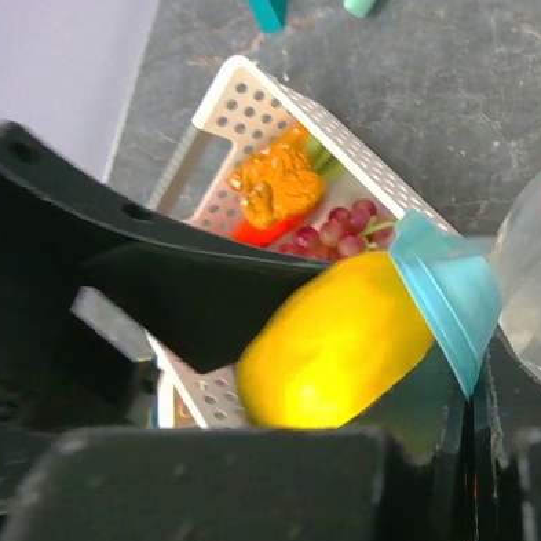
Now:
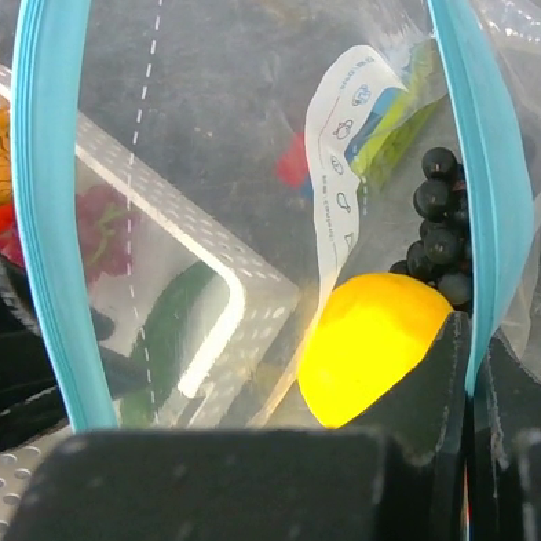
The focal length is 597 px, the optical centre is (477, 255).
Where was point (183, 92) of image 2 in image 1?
[440, 113]
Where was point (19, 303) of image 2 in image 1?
hidden
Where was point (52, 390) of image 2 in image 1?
hidden
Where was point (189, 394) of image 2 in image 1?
hidden
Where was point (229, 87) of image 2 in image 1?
[483, 107]
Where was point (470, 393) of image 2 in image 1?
on the gripper
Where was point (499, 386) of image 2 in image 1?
on the gripper
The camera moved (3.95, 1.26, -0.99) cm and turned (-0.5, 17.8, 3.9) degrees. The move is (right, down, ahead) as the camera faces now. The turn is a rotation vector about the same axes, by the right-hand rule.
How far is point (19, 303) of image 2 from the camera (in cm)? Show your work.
In image 1: hidden, so can't triangulate
Estimated depth ≈ 25.4 cm
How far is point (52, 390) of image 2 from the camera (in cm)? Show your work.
In image 1: hidden, so can't triangulate
Estimated depth ≈ 28.9 cm
